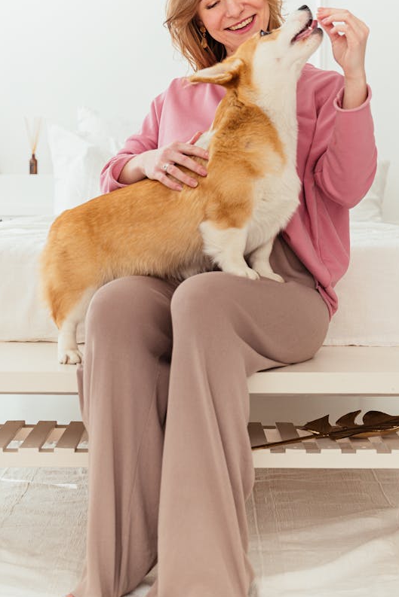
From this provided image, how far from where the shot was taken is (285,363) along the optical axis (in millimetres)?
1458

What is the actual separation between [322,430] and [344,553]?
24 centimetres

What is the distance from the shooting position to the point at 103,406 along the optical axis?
128 cm

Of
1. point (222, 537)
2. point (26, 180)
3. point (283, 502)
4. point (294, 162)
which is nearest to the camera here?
point (222, 537)

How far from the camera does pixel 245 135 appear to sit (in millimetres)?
1468

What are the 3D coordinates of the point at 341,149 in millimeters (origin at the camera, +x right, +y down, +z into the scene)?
(268, -282, 1484)

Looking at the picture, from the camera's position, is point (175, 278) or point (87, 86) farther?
point (87, 86)

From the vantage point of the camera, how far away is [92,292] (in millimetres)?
1511

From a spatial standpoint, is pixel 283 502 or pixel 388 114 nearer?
pixel 283 502

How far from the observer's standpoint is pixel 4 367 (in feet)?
4.96

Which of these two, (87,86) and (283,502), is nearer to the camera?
(283,502)

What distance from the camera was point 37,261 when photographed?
1784 millimetres

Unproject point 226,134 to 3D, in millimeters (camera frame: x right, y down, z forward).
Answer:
(51, -309, 1482)

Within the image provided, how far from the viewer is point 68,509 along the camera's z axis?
191cm

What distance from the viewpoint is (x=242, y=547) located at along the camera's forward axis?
1.27m

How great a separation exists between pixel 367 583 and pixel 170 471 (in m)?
0.47

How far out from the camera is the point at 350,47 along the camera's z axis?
1400 millimetres

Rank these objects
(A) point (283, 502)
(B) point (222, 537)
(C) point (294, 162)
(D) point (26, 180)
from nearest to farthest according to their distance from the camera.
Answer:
(B) point (222, 537) → (C) point (294, 162) → (A) point (283, 502) → (D) point (26, 180)

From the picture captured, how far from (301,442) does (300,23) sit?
2.60 ft

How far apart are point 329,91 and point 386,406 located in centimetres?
140

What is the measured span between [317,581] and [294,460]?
22 cm

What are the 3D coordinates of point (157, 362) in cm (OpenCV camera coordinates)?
(-7, 11, 135)

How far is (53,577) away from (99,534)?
29 cm
